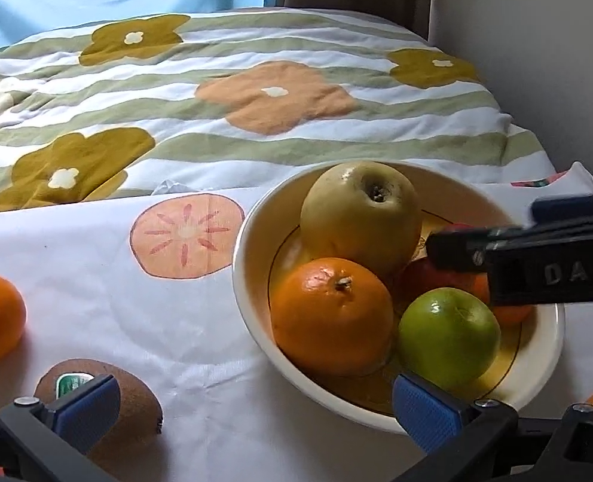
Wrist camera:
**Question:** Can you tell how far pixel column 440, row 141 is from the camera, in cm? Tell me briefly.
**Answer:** That's 71.8 centimetres.

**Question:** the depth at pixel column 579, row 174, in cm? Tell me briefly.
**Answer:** It's roughly 34.8 centimetres from the lens.

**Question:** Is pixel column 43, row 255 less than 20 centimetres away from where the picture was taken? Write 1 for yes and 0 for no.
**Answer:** 0

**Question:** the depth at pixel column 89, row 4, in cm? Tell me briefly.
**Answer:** The depth is 122.5 centimetres.

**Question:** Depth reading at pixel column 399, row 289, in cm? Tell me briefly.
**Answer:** Somewhere near 25.4 centimetres.

